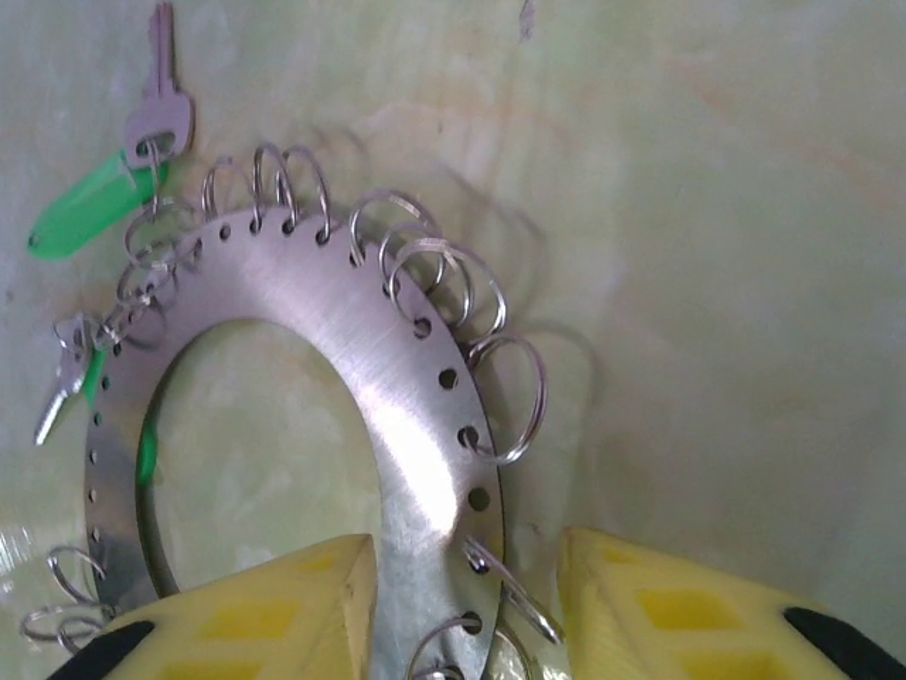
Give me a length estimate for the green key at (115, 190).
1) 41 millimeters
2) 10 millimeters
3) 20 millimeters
1

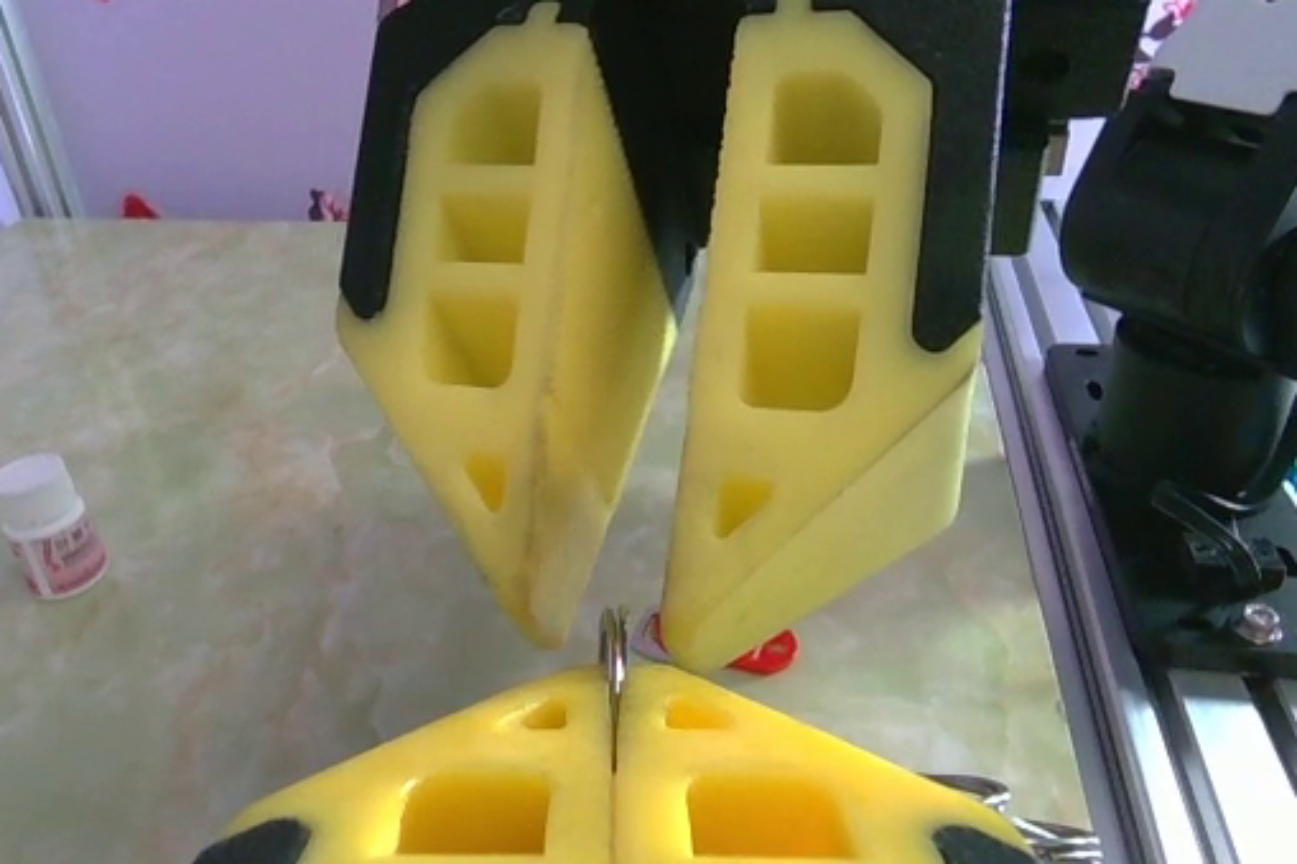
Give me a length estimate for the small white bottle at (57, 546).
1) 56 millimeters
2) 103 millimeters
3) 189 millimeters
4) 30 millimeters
1

